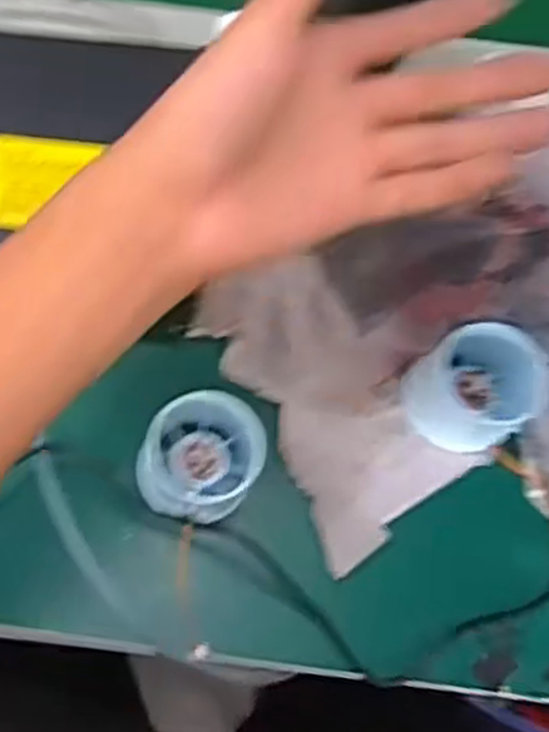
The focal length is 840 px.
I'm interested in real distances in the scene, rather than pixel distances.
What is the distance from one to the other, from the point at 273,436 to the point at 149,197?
202 mm

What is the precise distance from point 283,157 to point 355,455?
20.4 centimetres

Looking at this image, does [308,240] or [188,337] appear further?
[188,337]

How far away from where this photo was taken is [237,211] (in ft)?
0.927

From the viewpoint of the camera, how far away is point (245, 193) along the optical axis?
28.2 centimetres

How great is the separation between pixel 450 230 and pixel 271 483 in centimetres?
18.4

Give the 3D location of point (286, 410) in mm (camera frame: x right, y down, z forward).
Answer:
(4, 22, 447)

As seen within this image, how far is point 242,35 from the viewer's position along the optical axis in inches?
10.34

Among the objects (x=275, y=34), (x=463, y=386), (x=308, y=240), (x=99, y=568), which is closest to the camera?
(x=275, y=34)

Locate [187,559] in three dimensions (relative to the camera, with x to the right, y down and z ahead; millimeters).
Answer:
(-45, 94, 427)

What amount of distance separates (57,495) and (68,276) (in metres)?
0.175

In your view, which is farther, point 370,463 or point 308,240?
point 370,463

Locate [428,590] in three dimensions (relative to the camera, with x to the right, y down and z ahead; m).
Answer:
(0.072, 0.107, 0.444)

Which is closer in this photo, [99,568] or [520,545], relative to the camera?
[99,568]

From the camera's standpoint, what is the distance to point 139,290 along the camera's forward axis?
275 mm

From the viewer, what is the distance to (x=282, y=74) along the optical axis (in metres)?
0.275

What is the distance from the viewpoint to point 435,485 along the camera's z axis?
1.505 ft

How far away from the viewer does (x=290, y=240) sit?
30.3 cm

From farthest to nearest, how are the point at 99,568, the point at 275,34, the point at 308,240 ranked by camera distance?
1. the point at 99,568
2. the point at 308,240
3. the point at 275,34

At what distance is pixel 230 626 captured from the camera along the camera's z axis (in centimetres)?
42.7

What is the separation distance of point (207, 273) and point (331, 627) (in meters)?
0.217

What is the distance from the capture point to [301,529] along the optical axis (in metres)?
0.438

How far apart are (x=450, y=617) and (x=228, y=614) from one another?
0.107 metres
